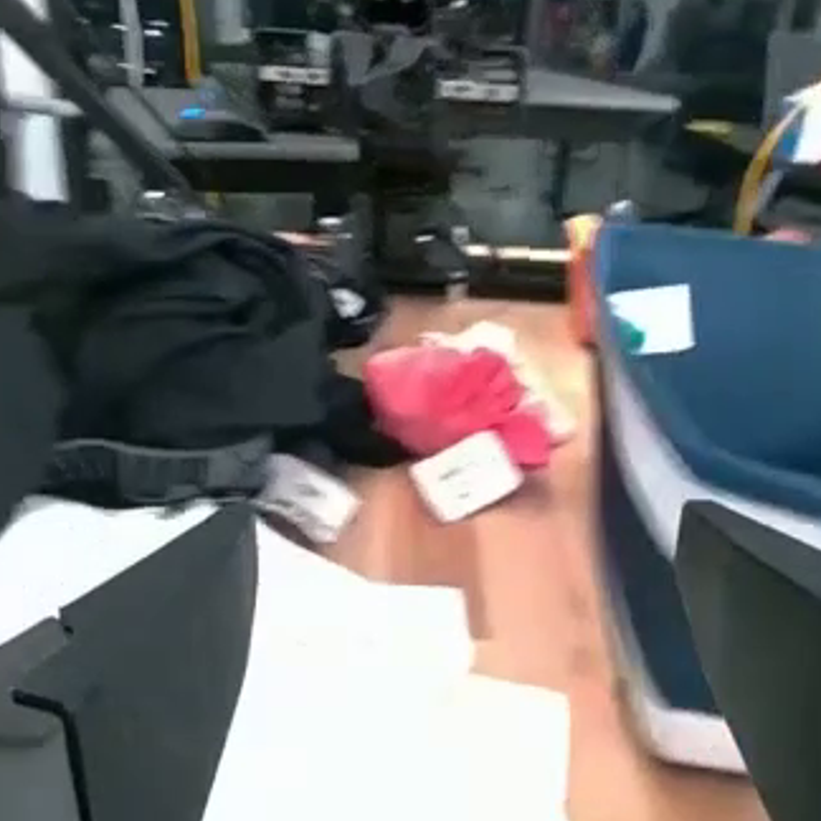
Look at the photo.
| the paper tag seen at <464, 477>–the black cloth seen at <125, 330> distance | 192 millimeters |
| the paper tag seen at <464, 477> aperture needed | 36 millimeters |
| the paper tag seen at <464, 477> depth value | 432 millimeters |
